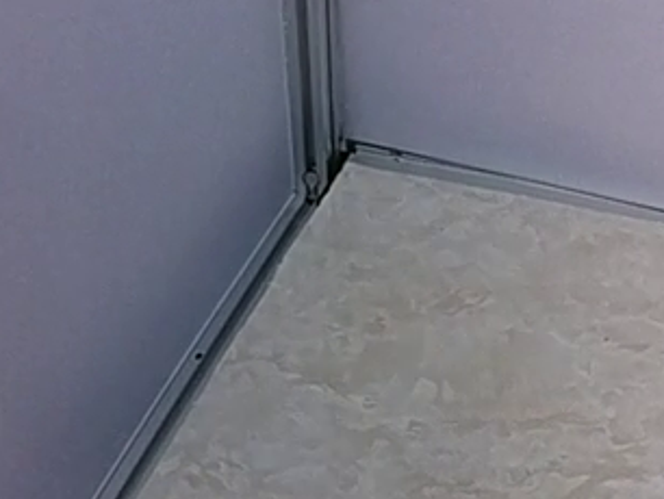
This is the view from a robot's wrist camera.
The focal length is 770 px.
further back: the surface at [44, 215] or the surface at [471, 317] ... The surface at [471, 317]
the surface at [176, 317] z-depth ... 471 mm
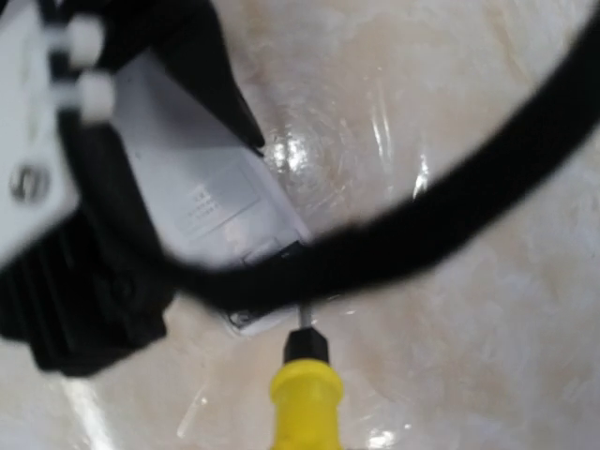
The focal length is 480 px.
further back: the surface at [504, 117] or the surface at [67, 404] ... The surface at [504, 117]
the surface at [71, 78] z-depth ... 82 mm
